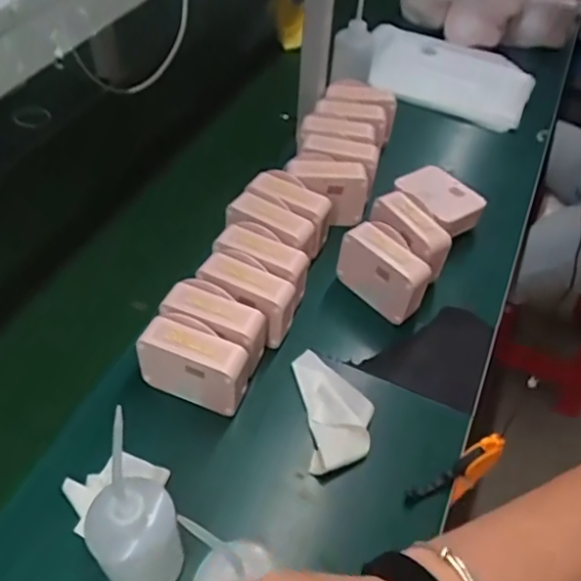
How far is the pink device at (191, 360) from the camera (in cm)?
69.9
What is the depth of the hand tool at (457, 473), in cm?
67.8
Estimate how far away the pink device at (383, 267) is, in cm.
81.7
